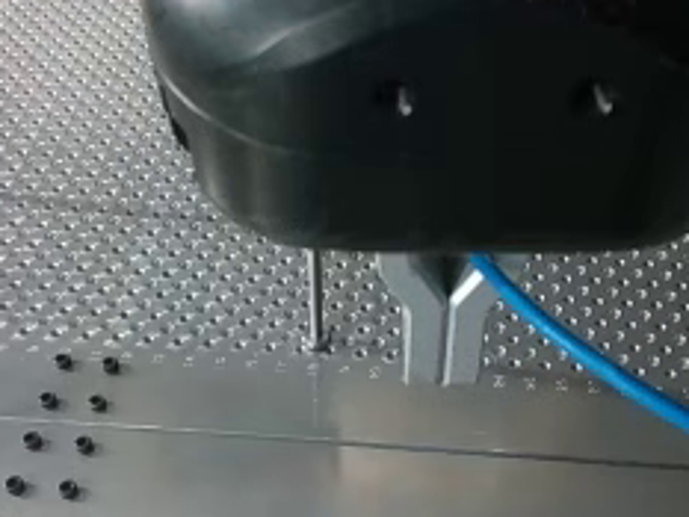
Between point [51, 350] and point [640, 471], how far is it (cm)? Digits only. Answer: 37.6
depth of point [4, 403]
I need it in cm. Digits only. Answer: 55.5
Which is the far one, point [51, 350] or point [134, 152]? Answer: point [134, 152]
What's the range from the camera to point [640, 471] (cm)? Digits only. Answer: 52.7
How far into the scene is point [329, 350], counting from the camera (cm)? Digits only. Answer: 58.9
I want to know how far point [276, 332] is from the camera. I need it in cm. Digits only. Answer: 59.9
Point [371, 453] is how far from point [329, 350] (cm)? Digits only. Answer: 8.3
